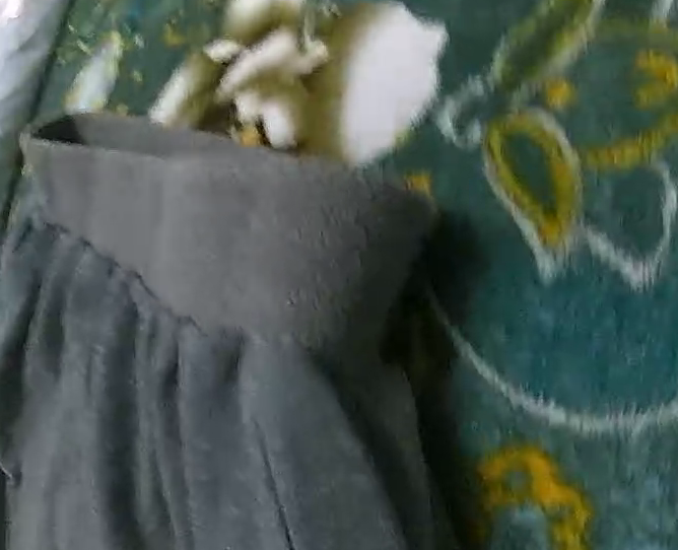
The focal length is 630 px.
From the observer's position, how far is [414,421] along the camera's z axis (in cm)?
13.8

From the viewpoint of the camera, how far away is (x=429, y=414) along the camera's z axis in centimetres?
14.4

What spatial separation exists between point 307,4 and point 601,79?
0.119 metres

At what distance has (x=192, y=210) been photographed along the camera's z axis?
17.3cm

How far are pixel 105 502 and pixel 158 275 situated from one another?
0.250 feet

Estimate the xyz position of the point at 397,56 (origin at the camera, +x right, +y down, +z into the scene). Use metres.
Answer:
(0.016, -0.064, 0.174)

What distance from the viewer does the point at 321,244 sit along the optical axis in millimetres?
141

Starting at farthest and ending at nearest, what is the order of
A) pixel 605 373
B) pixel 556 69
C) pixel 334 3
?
pixel 334 3 > pixel 556 69 > pixel 605 373

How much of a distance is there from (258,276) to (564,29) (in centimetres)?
9.6

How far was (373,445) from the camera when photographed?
133 millimetres

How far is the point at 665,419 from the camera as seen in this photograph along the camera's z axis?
0.106 meters

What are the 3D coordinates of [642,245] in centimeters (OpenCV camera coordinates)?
(6.1, -0.9, 11.7)

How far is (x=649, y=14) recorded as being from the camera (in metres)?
0.124

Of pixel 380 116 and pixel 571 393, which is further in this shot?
pixel 380 116

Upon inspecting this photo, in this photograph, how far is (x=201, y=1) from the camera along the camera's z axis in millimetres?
271

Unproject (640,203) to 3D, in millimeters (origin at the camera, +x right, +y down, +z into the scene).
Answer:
(61, -18, 119)

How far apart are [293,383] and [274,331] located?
0.051 feet

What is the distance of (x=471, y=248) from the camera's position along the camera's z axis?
144 mm

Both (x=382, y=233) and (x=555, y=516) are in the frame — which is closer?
(x=555, y=516)

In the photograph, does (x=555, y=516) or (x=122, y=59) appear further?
(x=122, y=59)

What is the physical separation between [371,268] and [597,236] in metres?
0.050

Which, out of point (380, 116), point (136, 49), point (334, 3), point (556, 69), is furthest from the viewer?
point (136, 49)

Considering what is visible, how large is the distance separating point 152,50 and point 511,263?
0.784ft
